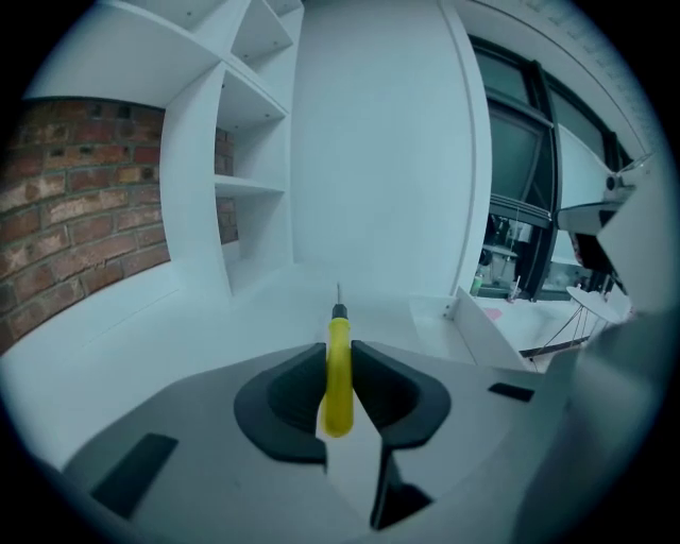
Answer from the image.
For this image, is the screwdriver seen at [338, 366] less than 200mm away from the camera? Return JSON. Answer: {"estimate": true}
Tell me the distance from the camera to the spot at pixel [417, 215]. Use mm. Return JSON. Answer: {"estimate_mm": 672}
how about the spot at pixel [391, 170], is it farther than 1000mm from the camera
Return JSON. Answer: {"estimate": false}
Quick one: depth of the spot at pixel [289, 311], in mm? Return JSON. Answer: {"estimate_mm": 292}
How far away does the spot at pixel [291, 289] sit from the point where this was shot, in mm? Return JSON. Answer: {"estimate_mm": 372}
